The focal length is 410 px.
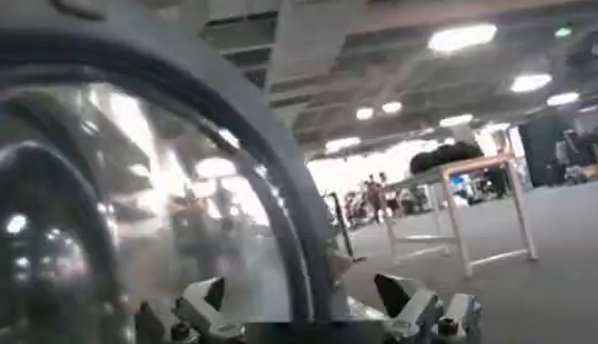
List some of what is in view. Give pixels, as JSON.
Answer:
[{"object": "white table", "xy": [464, 203]}, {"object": "dryer door", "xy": [76, 209]}]

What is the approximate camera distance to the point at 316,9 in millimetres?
5695

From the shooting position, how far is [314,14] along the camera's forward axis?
18.974 feet

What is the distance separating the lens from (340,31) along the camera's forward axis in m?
6.373

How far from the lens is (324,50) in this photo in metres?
6.929
